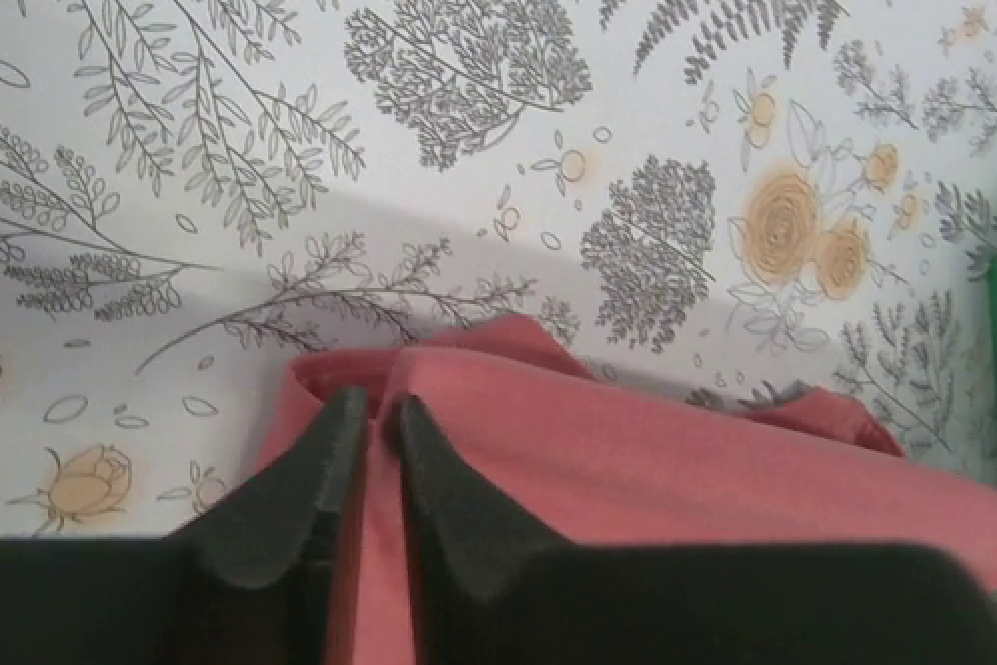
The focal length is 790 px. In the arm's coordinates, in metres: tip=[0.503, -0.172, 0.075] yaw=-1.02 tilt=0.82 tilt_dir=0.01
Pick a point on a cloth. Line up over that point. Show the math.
Cloth: at (513, 415)
Where the gripper would land: (272, 347)
Error right in the image ≈ 0.041 m
Error up in the image ≈ -0.011 m
Image right, in the arm's axes = (cos(yaw), sin(yaw)) = (cos(-1.02), sin(-1.02)) = (0.523, -0.852)
Image up, in the arm's axes = (-sin(yaw), cos(yaw)) = (0.852, 0.523)
Move = error right * image right + error up * image up = 0.041 * (0.523, -0.852) + (-0.011) * (0.852, 0.523) = (0.012, -0.041) m
Target = tip + move = (0.503, -0.172) + (0.012, -0.041) = (0.515, -0.213) m
Distance to move = sqrt(0.012^2 + (-0.041)^2) = 0.043 m
Lined up before the move (within 0.02 m)? 0.043 >= 0.02, so no
